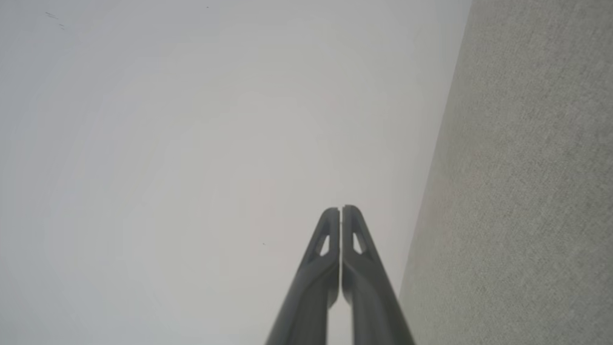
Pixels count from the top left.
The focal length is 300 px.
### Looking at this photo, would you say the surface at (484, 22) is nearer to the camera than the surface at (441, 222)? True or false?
True

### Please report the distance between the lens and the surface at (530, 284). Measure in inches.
Approx. 7.3 inches

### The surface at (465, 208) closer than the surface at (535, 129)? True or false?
False

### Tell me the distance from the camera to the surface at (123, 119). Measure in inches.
Approx. 20.5 inches

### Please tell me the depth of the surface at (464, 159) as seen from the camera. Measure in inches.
Approx. 11.5 inches

